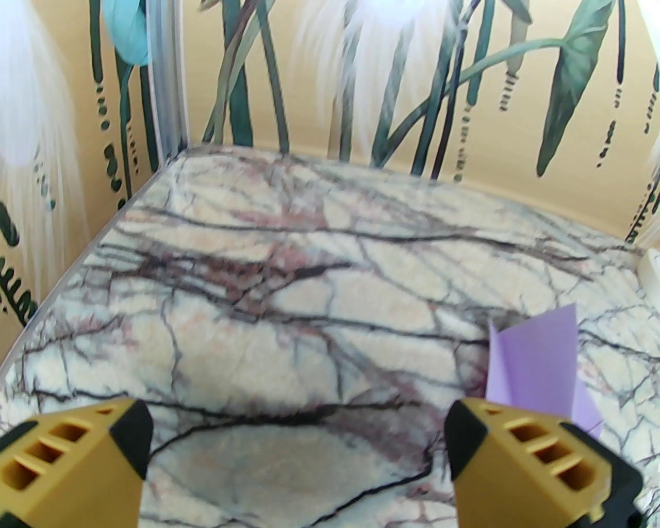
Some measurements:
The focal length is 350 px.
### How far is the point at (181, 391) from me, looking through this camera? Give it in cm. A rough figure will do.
19 cm

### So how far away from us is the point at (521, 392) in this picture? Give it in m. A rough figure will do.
0.19 m

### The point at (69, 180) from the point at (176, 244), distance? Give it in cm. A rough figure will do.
15 cm

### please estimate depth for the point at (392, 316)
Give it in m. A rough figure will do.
0.24 m

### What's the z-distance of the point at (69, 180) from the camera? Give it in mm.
289 mm

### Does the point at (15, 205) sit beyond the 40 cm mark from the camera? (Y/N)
N

